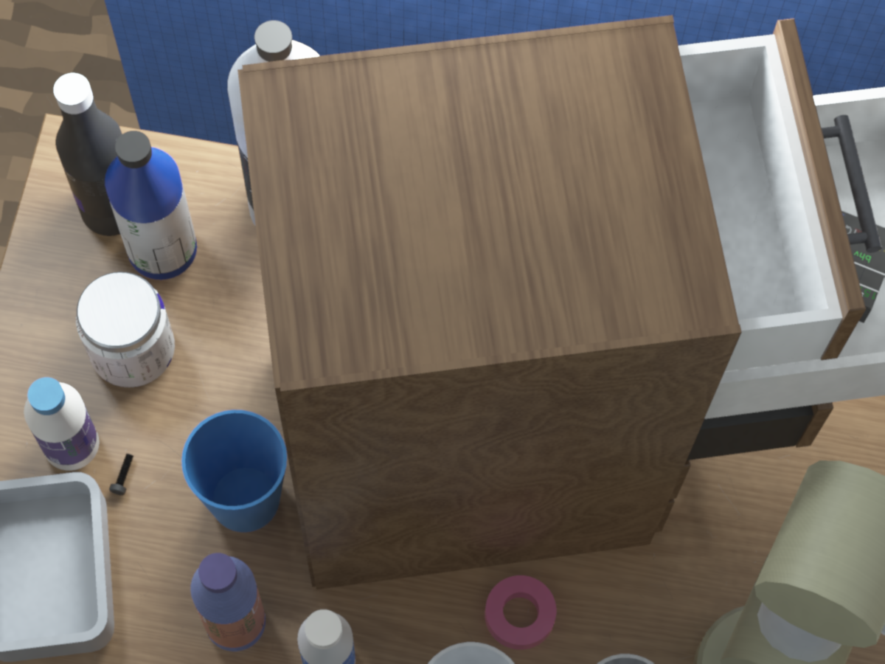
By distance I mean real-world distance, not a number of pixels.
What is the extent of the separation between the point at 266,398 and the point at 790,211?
60.3 centimetres

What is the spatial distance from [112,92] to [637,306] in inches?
73.02

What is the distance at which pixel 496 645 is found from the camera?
65.52 inches

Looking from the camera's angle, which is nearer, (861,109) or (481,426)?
(481,426)

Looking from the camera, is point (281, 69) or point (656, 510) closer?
point (281, 69)

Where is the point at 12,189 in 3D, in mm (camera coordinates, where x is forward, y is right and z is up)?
(2875, -656, 217)

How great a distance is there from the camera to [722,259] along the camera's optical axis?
4.106 ft

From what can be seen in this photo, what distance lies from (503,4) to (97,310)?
538 millimetres

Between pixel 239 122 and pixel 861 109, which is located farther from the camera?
pixel 239 122

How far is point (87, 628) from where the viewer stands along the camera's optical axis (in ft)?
5.449

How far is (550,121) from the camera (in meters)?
1.289

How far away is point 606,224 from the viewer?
126.0cm

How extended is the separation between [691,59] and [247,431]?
1.776ft

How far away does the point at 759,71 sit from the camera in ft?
4.486

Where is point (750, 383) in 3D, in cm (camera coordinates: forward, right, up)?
(136.1, 22.2, -3.7)

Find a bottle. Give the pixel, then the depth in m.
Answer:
(86, 151), 1.664 m

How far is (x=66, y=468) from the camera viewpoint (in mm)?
1715

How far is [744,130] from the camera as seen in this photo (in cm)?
139.9
